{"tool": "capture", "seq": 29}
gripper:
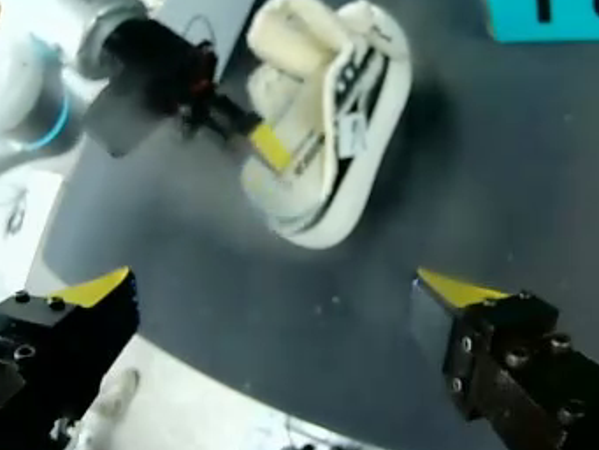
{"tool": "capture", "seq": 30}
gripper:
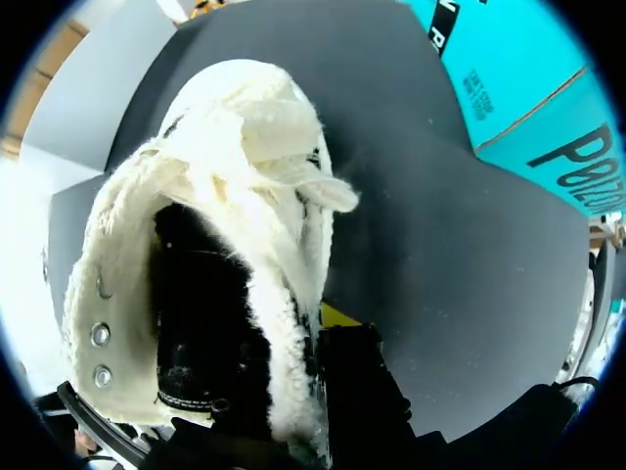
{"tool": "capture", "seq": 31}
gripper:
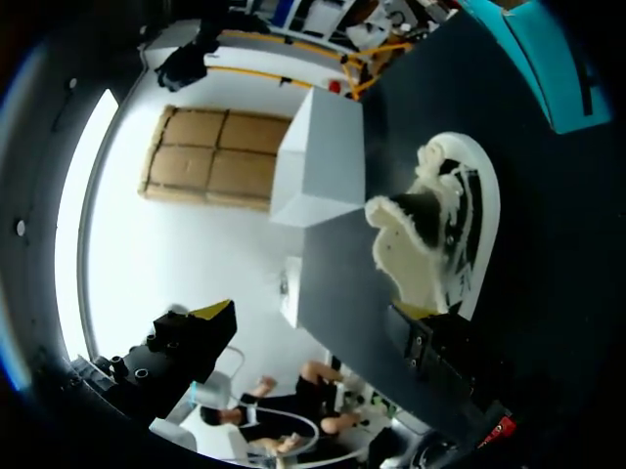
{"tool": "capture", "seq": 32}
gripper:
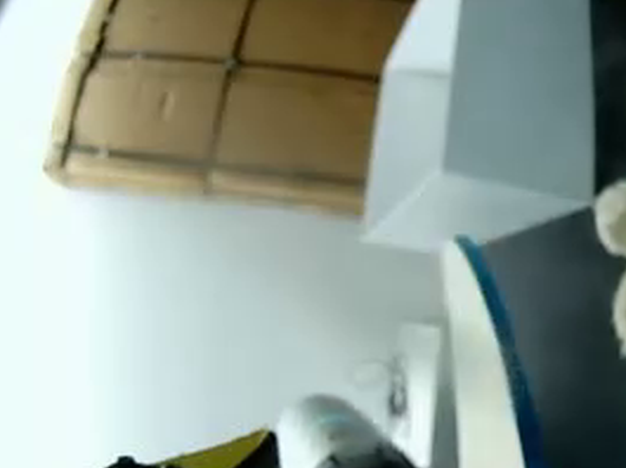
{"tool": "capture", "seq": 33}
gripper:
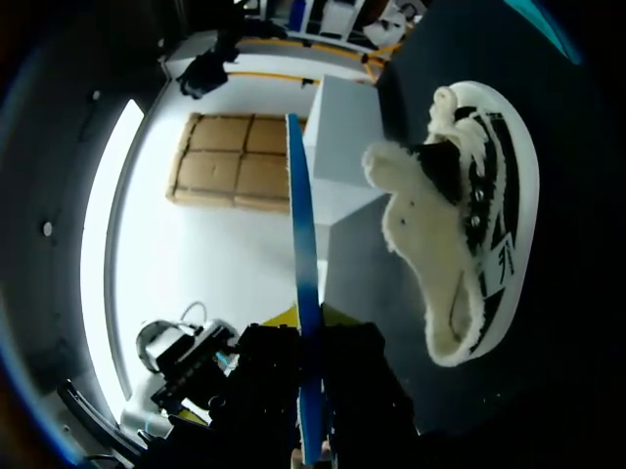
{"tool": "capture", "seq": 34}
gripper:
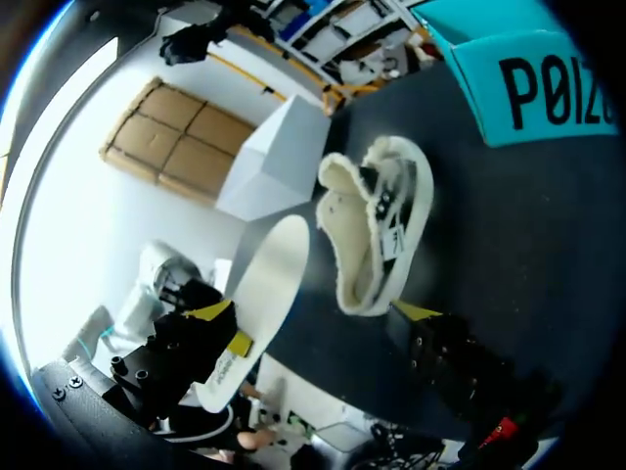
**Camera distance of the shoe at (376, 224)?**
About 19.3 cm

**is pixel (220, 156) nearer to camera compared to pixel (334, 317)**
No

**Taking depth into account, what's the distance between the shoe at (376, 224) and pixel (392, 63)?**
About 174.1 cm

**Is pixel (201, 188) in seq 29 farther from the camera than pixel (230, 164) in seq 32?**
No

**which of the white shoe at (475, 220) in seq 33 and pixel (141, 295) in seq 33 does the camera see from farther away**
Pixel (141, 295) in seq 33

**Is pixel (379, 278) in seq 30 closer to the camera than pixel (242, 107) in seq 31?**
Yes

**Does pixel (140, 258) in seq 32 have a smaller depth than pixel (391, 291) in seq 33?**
No

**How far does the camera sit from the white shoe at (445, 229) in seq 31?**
About 15.0 cm

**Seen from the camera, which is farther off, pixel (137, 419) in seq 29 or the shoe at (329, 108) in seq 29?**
Pixel (137, 419) in seq 29

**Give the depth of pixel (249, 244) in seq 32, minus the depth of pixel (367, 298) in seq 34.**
137.2 cm

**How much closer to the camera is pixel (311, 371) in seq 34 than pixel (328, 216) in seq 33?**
31.7 cm

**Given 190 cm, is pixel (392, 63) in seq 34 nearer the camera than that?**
Yes

